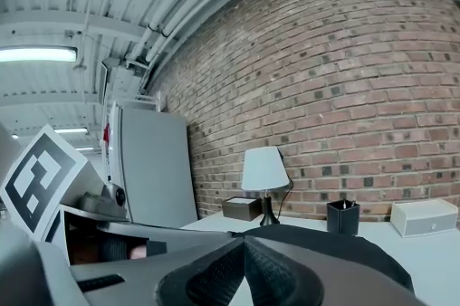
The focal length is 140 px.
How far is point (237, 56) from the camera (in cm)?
78.0
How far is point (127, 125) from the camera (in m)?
0.694
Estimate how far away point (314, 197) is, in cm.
61.3
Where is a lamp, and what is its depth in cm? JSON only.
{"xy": [264, 172], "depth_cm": 54.1}
